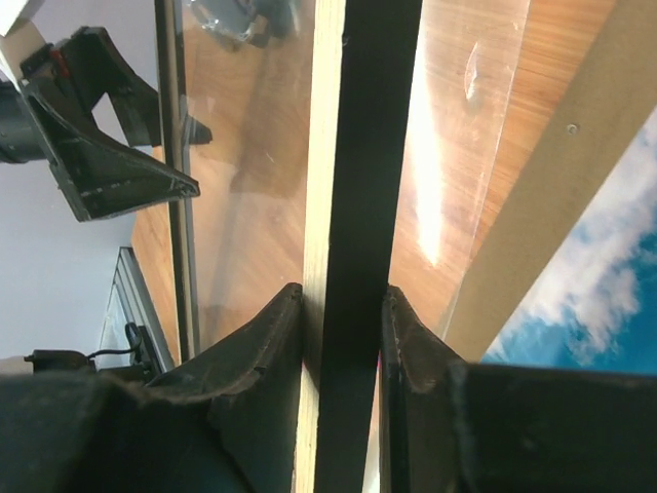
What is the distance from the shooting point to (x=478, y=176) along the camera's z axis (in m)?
0.229

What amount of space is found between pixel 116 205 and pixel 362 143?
0.281 metres

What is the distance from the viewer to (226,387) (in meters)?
0.069

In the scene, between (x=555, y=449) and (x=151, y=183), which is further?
(x=151, y=183)

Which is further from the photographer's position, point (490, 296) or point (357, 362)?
point (490, 296)

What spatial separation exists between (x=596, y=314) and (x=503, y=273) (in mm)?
47

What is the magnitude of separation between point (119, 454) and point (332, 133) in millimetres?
81

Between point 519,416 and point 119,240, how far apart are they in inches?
35.14

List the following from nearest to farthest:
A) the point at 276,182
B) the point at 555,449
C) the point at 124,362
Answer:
the point at 555,449
the point at 276,182
the point at 124,362

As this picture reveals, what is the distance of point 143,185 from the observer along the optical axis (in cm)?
33.1

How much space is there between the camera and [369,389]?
0.129 metres

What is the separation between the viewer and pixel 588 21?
18.8 centimetres

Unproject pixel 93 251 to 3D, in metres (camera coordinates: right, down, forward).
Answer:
(-0.421, 0.008, 0.815)

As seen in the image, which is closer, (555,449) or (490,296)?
(555,449)

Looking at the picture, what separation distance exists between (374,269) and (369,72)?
0.050 meters

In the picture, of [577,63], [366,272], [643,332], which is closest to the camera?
[366,272]

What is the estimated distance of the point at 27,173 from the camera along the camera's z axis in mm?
701

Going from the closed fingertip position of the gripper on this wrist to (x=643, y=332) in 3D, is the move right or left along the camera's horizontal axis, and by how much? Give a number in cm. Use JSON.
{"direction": "right", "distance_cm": 11.8}

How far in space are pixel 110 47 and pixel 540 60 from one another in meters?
0.332

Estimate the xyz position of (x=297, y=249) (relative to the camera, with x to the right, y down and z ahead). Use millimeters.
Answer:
(-25, 2, 361)

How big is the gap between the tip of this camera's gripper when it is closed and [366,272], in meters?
0.033

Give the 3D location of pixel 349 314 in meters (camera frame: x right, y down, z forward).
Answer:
(0.006, 0.019, 0.121)

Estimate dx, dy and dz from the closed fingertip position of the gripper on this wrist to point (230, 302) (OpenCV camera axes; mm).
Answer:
(-101, 39, 302)

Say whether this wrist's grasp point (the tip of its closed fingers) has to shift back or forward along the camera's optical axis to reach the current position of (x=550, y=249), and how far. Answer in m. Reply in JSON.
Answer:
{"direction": "forward", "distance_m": 0.044}

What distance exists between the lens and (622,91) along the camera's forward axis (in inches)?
6.80

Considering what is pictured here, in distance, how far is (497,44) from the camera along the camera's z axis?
0.738 feet

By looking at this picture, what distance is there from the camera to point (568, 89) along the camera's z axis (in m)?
0.192
